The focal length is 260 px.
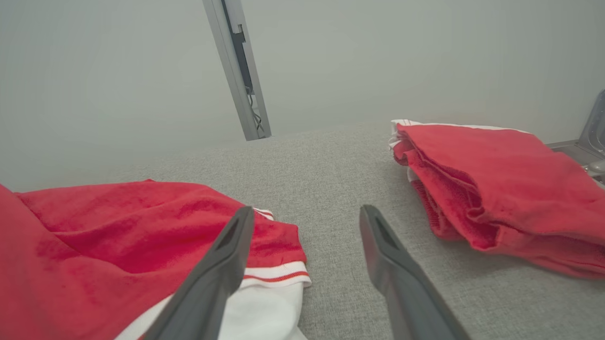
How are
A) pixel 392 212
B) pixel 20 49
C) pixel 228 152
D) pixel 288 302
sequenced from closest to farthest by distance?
pixel 288 302 → pixel 392 212 → pixel 228 152 → pixel 20 49

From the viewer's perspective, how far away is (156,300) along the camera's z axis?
0.13 meters

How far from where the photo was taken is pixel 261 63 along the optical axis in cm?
63.0

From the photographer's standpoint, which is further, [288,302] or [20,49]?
[20,49]

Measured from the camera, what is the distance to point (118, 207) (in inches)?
7.55

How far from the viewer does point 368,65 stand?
2.123ft

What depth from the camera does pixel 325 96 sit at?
0.68 metres

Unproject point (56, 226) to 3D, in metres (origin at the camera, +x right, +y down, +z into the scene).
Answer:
(-0.178, 0.040, 0.183)

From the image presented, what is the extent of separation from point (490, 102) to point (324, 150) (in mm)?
634

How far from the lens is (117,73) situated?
0.60 m

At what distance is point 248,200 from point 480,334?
204mm

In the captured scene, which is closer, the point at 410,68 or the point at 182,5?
the point at 182,5

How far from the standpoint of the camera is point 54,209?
19.2 cm

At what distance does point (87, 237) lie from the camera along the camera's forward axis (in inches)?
6.80

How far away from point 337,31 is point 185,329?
65.6 centimetres

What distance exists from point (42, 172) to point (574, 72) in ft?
4.79

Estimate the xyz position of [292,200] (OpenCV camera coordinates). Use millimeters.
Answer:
(-10, 29, 249)

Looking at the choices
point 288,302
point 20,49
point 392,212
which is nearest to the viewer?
point 288,302

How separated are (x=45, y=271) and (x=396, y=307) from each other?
0.667ft

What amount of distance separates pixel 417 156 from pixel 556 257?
0.344ft

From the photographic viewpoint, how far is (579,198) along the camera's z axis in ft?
0.61

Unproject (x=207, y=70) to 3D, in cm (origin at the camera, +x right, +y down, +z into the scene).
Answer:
(-22.0, -22.8, 62.3)
